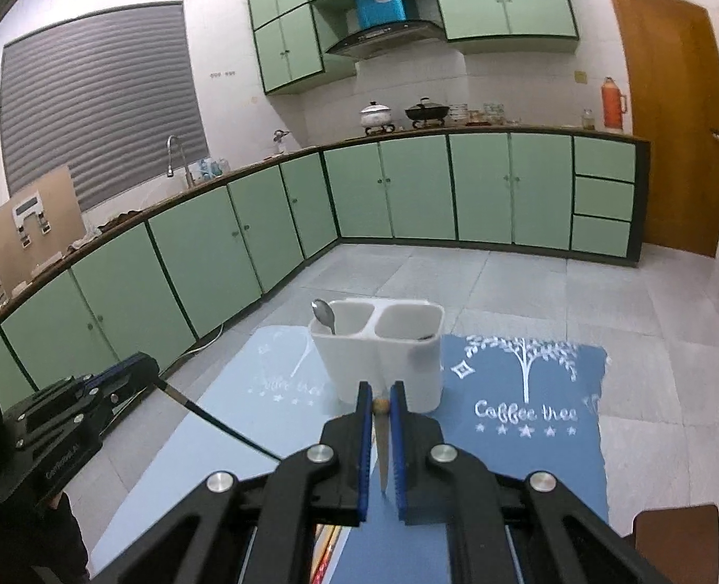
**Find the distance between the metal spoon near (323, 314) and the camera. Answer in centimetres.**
Roughly 39.4 cm from the viewpoint.

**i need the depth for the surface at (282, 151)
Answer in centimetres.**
Somewhere near 242.6 cm.

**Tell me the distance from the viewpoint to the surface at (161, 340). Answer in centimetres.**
Roughly 136.4 cm from the viewpoint.

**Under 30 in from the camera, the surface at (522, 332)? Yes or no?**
No

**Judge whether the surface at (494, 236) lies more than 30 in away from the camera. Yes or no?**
Yes

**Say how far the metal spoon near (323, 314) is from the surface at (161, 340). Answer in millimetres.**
1367 mm

